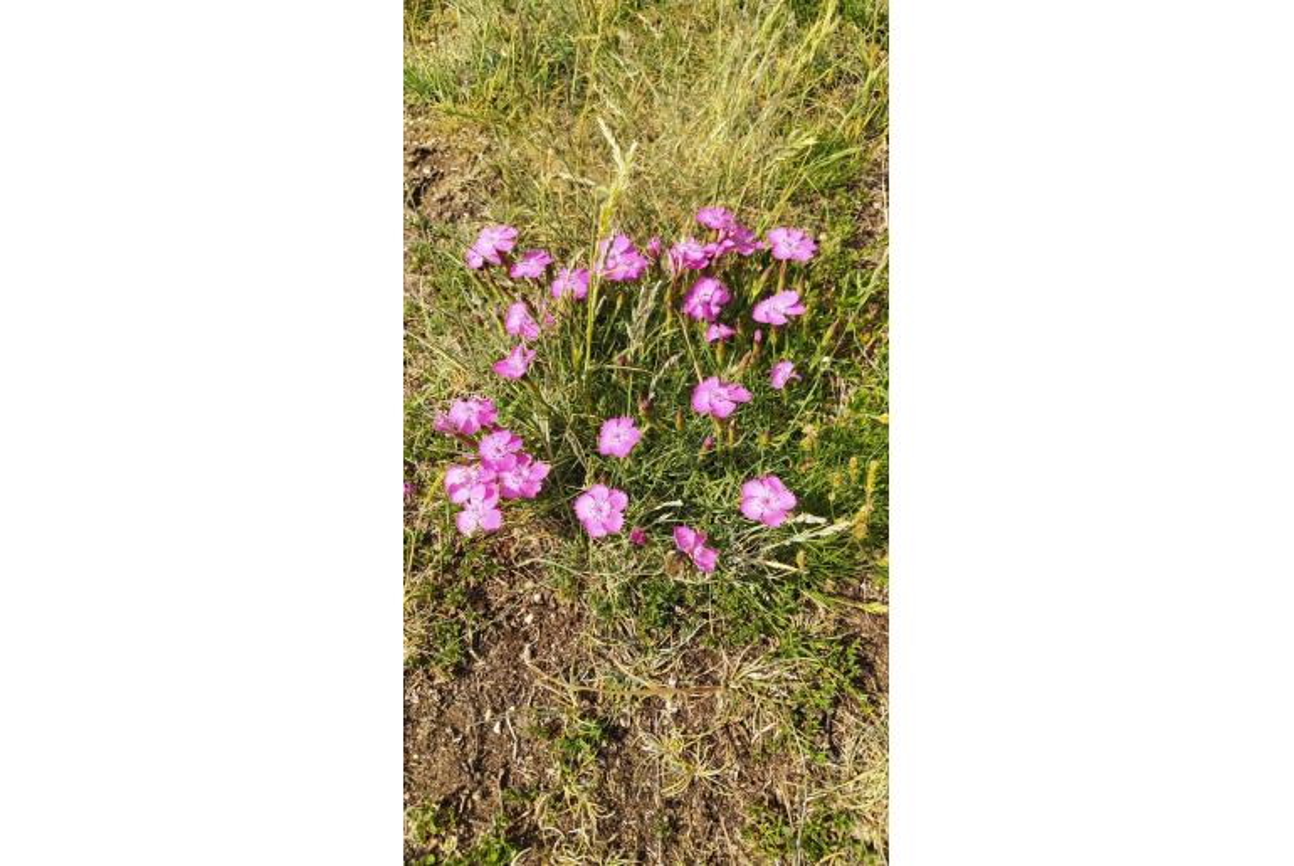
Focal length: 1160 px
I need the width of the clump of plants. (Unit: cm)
approx. 18.8 centimeters
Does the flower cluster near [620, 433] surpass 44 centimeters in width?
no
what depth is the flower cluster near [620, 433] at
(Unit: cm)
approx. 52.5 centimeters
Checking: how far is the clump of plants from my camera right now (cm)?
approx. 53.2 centimeters
